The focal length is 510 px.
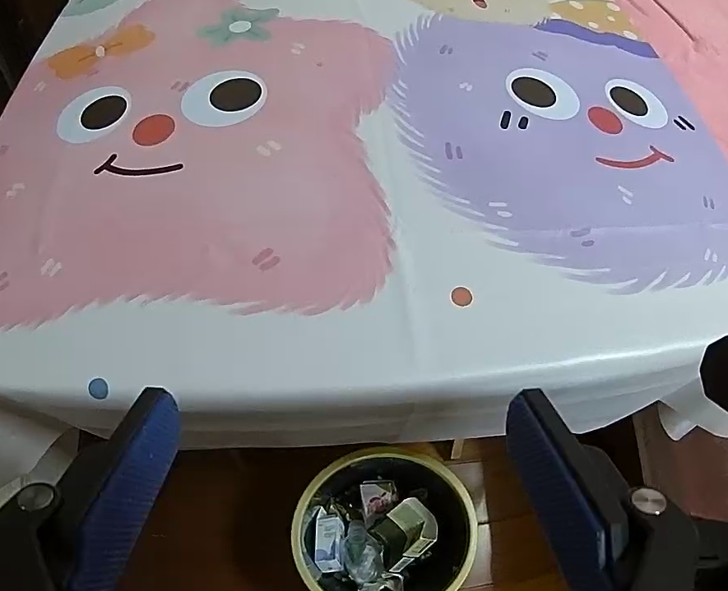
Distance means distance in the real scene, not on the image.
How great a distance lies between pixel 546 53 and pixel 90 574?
491 mm

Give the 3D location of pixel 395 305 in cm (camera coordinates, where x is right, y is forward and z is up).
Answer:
(1.8, 28.5, -0.6)

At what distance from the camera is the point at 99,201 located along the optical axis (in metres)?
0.308

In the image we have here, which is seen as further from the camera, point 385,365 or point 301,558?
point 301,558

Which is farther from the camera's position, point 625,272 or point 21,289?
point 625,272

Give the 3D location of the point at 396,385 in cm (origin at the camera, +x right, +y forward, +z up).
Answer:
(1.7, 26.5, -4.7)

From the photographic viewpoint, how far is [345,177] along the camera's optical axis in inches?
12.81

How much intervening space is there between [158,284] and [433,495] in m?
0.549

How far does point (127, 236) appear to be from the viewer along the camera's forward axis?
29.7 centimetres

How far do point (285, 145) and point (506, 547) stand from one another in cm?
78.7

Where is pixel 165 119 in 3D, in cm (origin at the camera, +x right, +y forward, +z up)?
(-14.9, 34.6, 13.2)

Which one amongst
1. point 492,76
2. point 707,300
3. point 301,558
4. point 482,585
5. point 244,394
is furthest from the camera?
point 482,585

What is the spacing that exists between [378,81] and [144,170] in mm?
192

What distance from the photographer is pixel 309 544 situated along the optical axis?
686mm

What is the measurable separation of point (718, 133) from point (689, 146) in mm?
338

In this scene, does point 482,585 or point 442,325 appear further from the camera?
point 482,585

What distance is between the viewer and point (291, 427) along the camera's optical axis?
29.0 cm

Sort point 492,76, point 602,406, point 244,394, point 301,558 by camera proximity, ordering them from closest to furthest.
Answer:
point 244,394 < point 602,406 < point 492,76 < point 301,558

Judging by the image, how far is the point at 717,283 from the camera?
0.305m

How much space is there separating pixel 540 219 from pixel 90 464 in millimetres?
302

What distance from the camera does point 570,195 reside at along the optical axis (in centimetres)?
33.1

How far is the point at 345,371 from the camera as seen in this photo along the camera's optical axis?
26.6 cm

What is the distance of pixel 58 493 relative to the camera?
0.072 m
